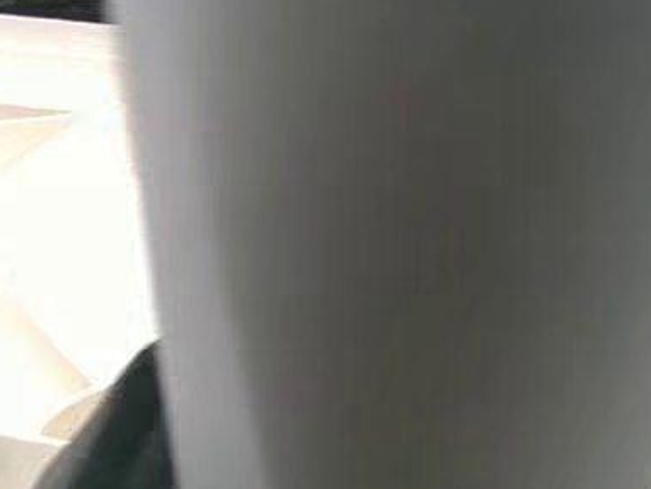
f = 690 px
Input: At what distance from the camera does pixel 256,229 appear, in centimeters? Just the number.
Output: 5.1
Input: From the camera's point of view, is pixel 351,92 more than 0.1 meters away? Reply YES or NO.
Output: NO
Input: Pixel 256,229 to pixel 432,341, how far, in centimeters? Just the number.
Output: 1.6
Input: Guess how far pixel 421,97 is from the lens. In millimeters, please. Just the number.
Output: 45
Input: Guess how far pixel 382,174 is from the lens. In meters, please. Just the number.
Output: 0.047
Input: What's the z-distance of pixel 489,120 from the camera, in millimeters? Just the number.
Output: 45
